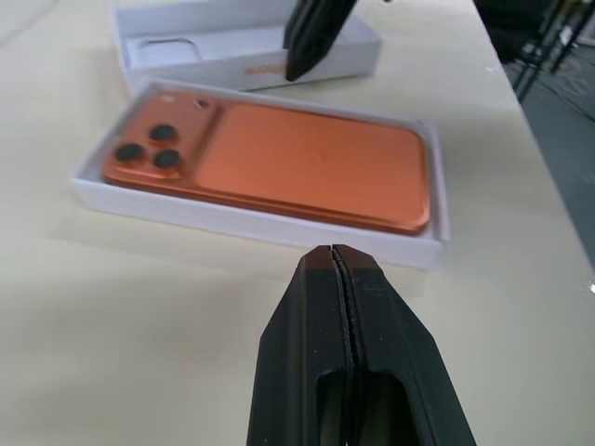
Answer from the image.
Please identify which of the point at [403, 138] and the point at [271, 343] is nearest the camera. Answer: point at [271, 343]
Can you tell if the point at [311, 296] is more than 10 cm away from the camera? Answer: no
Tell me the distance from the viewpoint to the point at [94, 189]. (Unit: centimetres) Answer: 17.0
